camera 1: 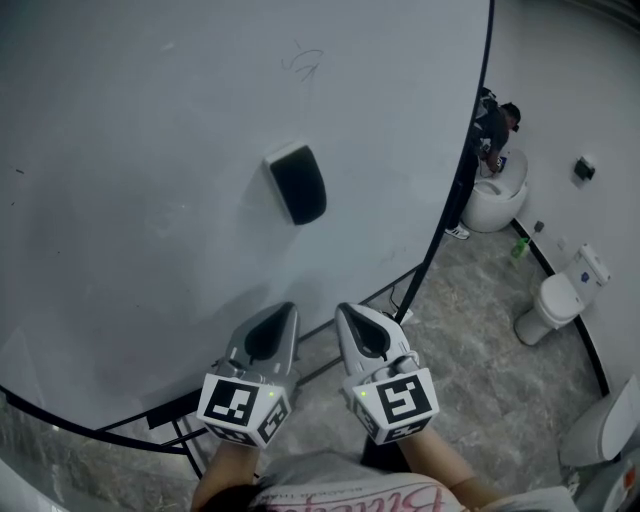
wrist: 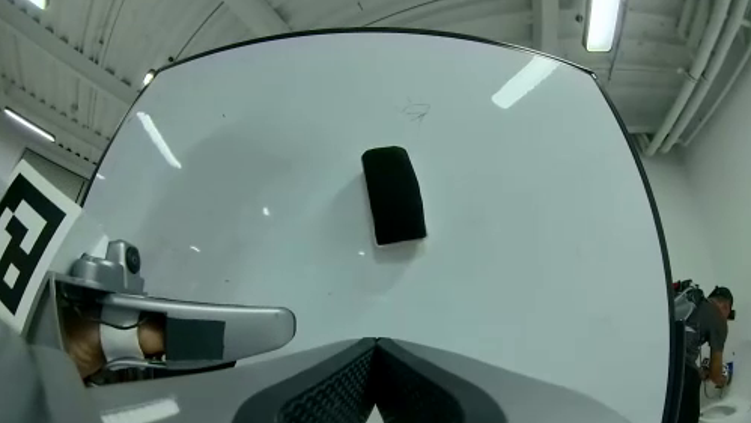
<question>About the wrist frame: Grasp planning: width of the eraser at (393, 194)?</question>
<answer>About 2.1 inches</answer>
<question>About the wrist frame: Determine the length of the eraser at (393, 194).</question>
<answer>About 4.2 inches</answer>
